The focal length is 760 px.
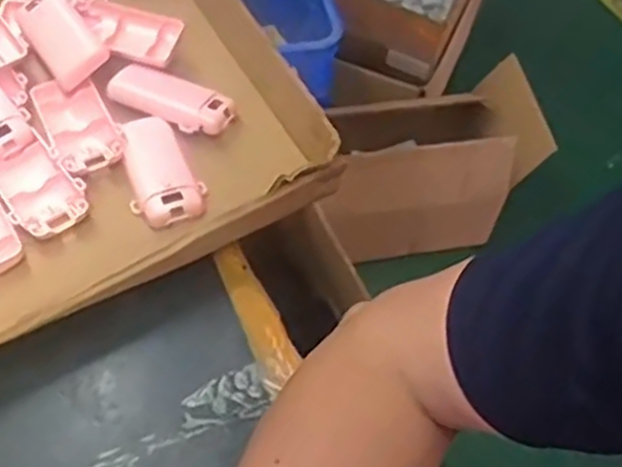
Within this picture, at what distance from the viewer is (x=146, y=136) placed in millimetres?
552

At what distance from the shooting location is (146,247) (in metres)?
0.521

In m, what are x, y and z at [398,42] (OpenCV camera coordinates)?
(0.155, -0.338, 1.351)

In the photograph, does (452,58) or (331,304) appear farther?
(452,58)

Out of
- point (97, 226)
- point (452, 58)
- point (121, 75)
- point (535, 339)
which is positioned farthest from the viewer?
point (452, 58)

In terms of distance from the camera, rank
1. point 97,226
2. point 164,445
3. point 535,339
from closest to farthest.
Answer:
1. point 535,339
2. point 164,445
3. point 97,226

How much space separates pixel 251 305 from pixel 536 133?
920 mm

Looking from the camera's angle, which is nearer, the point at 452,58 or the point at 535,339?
the point at 535,339

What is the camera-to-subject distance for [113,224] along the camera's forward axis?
0.521 m

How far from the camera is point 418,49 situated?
1.357 metres

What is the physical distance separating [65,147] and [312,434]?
292 millimetres

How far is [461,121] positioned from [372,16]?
0.783ft

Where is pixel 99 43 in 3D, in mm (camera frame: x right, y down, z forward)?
(-160, -143, 577)

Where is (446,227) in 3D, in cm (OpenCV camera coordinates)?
(24.3, -1.0, 137.0)

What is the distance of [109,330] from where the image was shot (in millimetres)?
489

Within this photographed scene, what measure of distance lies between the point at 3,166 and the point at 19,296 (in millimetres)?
101

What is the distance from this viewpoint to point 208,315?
0.497m

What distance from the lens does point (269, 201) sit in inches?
19.52

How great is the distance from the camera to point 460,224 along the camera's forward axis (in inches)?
53.61

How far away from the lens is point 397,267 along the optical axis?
142.5 cm

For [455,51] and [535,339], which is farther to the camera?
[455,51]

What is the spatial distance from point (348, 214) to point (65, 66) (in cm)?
84.8

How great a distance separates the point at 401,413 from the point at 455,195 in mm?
950
